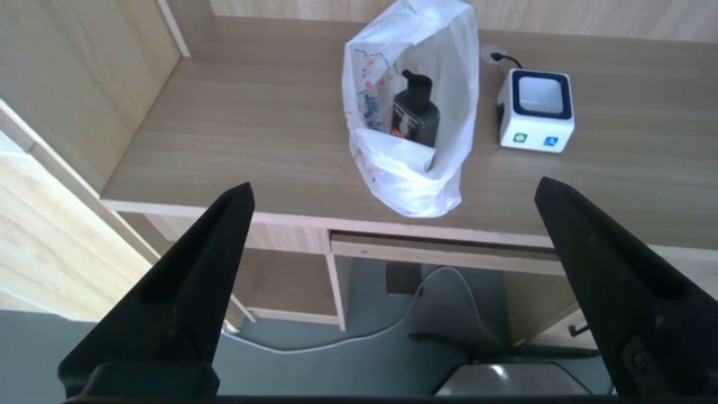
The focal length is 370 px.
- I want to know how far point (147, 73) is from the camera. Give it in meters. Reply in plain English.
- The z-distance from the camera to point (147, 73) is 0.62 m.
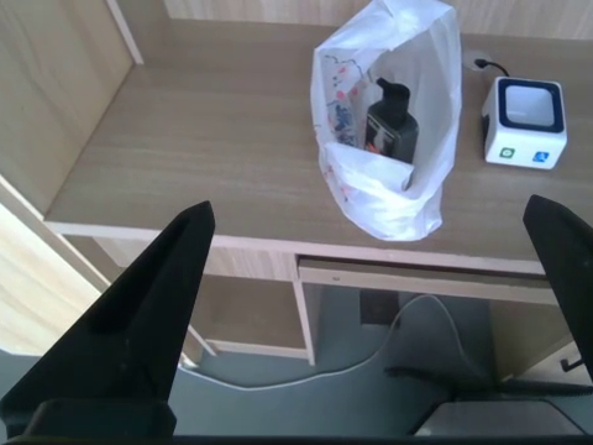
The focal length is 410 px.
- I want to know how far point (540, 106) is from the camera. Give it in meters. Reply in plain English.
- The z-distance from the camera to point (540, 106) is 0.54 m.
